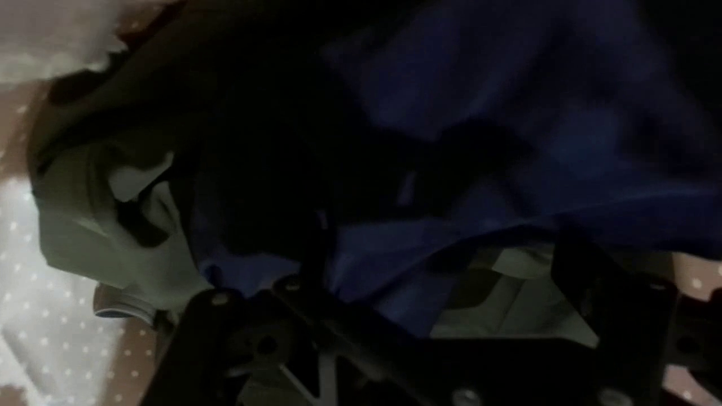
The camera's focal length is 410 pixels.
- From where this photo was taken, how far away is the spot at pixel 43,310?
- approx. 24.6 cm
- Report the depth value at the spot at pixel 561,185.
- approx. 12.7 cm
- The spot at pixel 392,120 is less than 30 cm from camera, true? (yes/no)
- yes
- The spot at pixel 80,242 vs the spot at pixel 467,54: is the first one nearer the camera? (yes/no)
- no
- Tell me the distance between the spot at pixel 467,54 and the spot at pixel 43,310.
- approx. 27.4 cm
